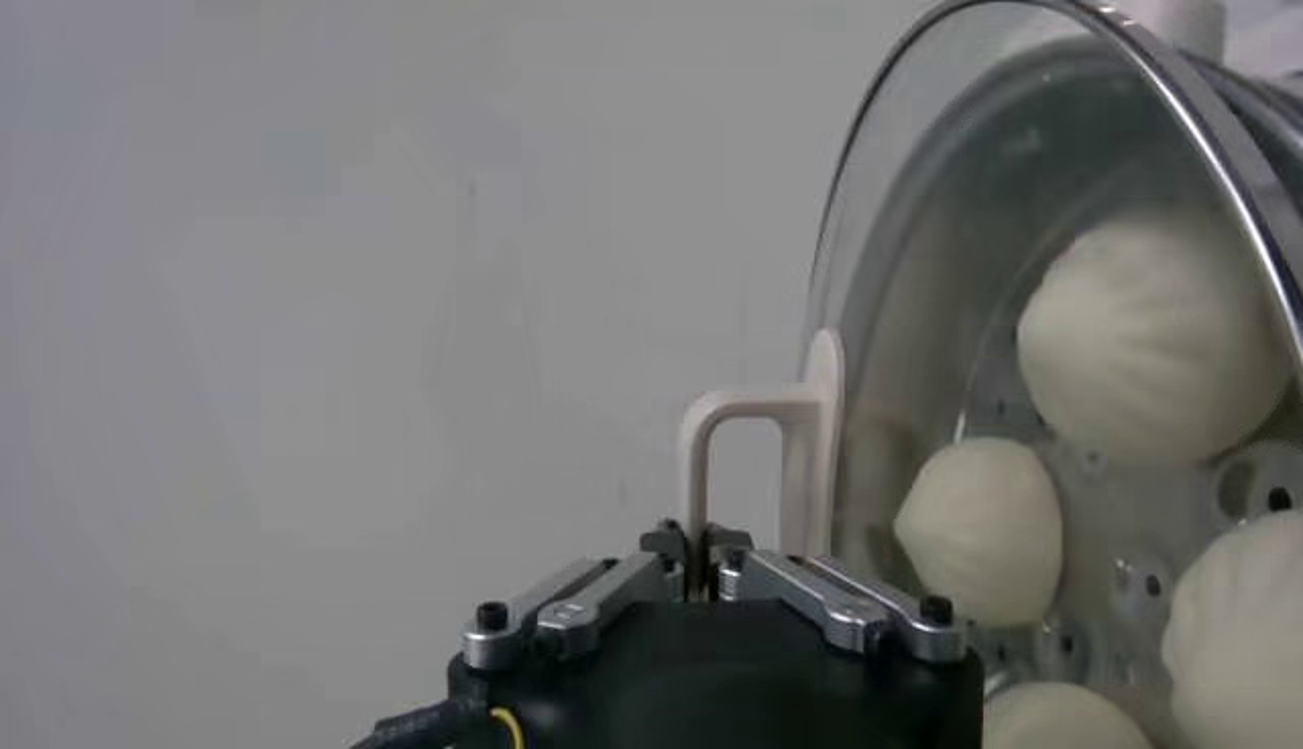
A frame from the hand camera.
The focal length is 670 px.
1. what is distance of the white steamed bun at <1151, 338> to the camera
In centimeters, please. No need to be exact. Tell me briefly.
The distance from the camera to the white steamed bun at <1151, 338> is 19cm.
